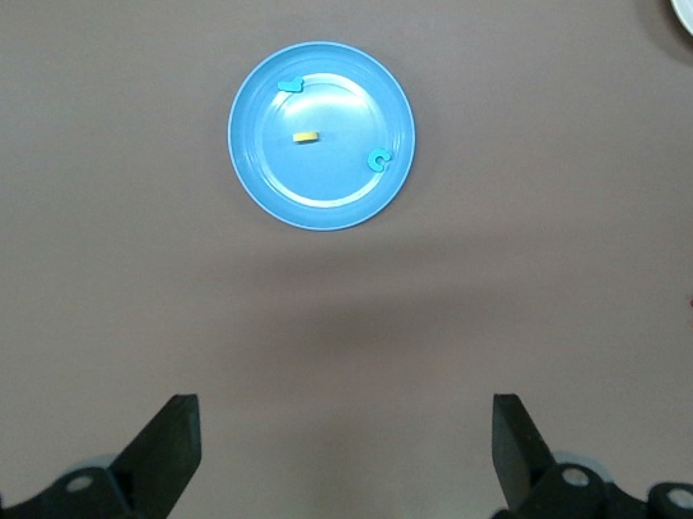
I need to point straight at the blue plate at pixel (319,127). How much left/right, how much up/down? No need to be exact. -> left by 2 inches and up by 5 inches
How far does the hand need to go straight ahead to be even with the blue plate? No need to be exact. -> 15 inches
